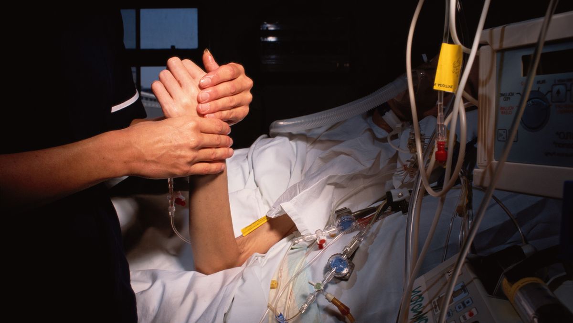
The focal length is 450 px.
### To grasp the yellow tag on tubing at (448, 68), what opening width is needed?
3.4 centimetres

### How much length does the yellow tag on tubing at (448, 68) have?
7.0 centimetres

